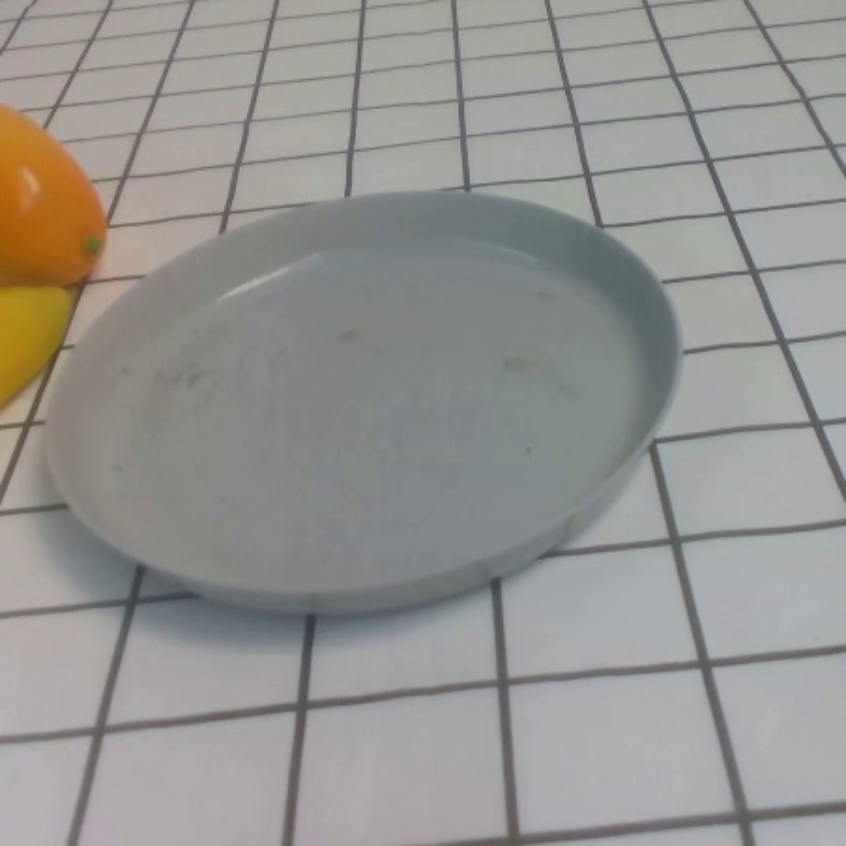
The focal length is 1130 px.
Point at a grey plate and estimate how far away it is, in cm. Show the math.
Pixel: (364, 403)
Edges: (50, 459), (679, 350)
Size in the image = sqrt((679 - 50)^2 + (459 - 350)^2) = 638 px
Actual size: about 18.9 cm
Distance = focal length * actual size / size in the image = 1130 * 18.9 / 638 = 33.5 cm
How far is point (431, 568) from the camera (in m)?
0.303
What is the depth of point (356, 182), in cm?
46.2
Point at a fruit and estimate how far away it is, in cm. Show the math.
Pixel: (14, 214)
Edges: (15, 113), (15, 283)
Size in the image = 283 - 113 = 170 px
Actual size: about 6.0 cm
Distance = focal length * actual size / size in the image = 1130 * 6.0 / 170 = 39.9 cm
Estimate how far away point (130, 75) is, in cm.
55.3
